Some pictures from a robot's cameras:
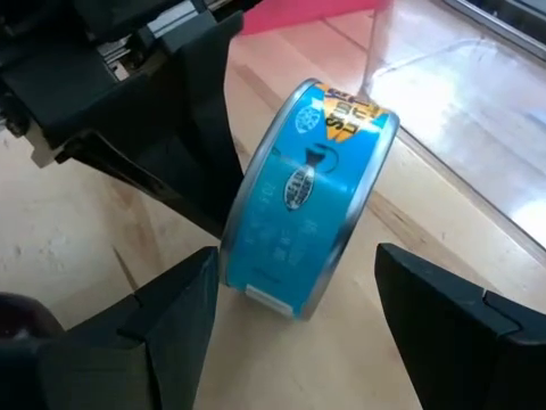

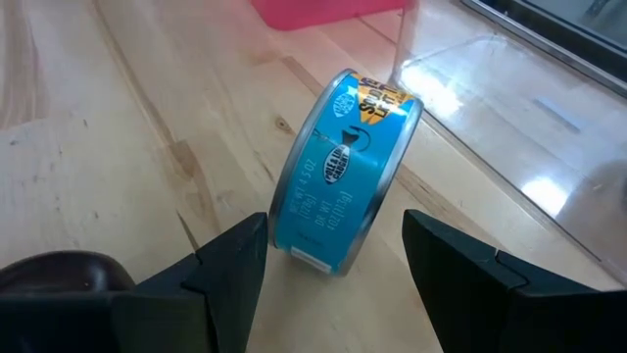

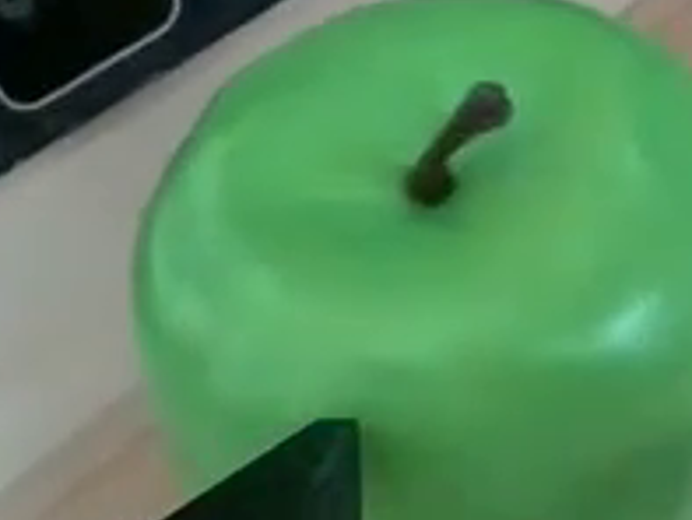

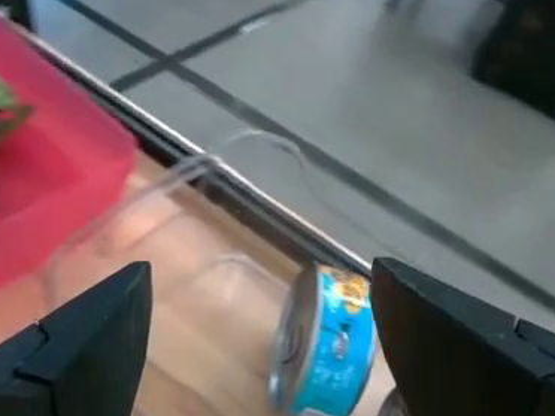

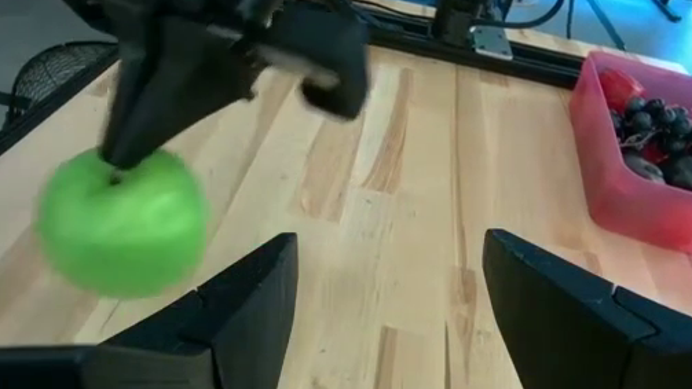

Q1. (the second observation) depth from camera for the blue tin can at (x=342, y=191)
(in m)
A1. 0.103

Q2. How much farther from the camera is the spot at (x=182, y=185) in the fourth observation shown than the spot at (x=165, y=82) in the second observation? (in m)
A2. 0.155

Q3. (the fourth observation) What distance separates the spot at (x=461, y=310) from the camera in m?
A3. 0.082

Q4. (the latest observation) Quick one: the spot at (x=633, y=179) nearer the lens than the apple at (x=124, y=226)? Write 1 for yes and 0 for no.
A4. 0

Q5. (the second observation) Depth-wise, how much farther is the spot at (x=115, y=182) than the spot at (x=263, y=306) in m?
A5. 0.035

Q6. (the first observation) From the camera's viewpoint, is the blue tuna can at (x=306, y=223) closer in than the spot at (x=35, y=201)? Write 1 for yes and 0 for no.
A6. 1

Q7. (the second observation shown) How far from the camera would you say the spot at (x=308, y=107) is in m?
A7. 0.232

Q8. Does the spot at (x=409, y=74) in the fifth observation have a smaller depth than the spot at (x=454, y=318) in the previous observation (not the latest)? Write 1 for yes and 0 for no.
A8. 0

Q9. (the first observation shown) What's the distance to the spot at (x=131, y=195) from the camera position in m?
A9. 0.192

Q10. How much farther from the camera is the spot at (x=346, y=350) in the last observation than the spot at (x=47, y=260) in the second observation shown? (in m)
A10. 0.177

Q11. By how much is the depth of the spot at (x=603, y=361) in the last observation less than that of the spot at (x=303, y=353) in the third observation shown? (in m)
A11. 0.052

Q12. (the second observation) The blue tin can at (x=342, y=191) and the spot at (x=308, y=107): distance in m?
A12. 0.140

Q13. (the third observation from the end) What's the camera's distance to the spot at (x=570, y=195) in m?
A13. 0.119

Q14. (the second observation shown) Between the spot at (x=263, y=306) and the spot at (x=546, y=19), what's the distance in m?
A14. 0.359

